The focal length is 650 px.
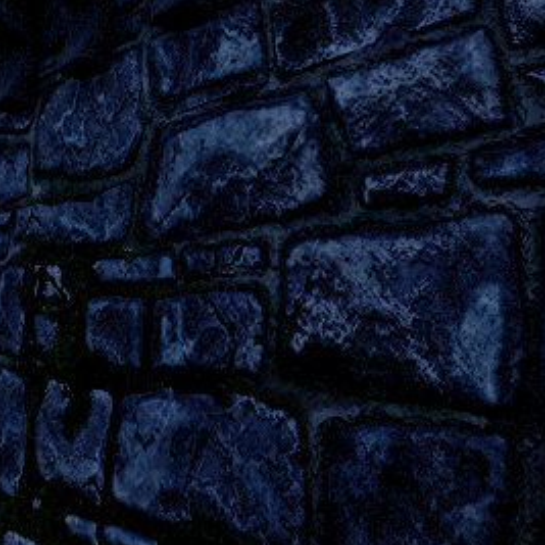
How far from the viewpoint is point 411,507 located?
230cm

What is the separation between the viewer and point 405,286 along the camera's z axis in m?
2.34

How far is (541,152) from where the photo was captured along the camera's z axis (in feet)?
6.70

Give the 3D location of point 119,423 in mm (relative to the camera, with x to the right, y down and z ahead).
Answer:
(-772, 712, 3379)

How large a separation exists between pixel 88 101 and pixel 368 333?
247 cm

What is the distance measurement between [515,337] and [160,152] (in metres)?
1.97

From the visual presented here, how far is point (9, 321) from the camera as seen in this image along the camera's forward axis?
4331mm

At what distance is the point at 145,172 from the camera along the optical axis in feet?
11.2

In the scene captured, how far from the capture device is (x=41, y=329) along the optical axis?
401cm

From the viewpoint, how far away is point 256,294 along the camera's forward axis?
2807mm

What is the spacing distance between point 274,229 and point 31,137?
253 cm

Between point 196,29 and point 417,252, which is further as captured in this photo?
point 196,29

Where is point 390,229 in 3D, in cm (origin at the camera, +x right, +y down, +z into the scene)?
(40, -17, 238)

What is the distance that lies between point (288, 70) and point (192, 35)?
0.78 m

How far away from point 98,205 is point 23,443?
1.49 meters

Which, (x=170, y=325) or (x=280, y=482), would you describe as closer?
(x=280, y=482)

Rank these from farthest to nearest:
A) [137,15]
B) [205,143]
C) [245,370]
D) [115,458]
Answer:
1. [137,15]
2. [115,458]
3. [205,143]
4. [245,370]

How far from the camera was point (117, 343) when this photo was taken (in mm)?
3453

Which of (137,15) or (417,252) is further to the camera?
(137,15)

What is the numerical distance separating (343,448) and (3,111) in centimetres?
356

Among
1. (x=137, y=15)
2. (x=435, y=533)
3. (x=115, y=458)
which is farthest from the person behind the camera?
(x=137, y=15)

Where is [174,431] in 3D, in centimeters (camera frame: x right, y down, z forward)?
(-45, 68, 309)

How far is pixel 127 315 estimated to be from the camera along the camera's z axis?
3.42m
